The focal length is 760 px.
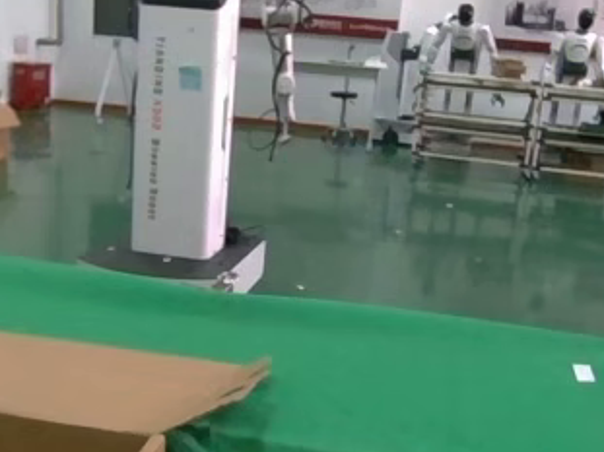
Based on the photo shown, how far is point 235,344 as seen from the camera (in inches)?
27.95

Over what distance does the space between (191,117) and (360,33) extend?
13.764ft

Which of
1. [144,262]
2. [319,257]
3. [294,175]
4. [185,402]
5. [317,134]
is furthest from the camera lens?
[317,134]

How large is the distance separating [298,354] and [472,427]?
0.179 m

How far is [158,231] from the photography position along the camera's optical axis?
2.652m

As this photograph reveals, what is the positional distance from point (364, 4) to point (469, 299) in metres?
3.798

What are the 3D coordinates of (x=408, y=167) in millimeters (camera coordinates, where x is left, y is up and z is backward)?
(-822, 444, -5890)

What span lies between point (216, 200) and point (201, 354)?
6.680 feet

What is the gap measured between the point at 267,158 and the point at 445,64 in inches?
63.82

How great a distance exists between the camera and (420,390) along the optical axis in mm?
639

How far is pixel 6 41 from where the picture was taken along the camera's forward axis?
658.2cm

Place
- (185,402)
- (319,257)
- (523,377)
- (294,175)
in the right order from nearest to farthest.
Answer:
(185,402), (523,377), (319,257), (294,175)

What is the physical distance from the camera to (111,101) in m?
6.810

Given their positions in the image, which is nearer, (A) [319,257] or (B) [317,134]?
(A) [319,257]

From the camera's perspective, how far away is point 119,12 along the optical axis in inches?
255.37

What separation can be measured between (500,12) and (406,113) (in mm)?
1115

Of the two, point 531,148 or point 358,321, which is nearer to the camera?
point 358,321

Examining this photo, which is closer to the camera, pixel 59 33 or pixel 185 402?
pixel 185 402

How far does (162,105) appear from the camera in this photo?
254.4 centimetres

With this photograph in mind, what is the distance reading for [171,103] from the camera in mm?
2542

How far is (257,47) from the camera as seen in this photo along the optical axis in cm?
617.5

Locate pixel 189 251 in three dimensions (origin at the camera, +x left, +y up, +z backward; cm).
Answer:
(39.2, -9.0, -266.3)

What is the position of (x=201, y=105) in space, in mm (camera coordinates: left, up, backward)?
(334, 397, -2545)
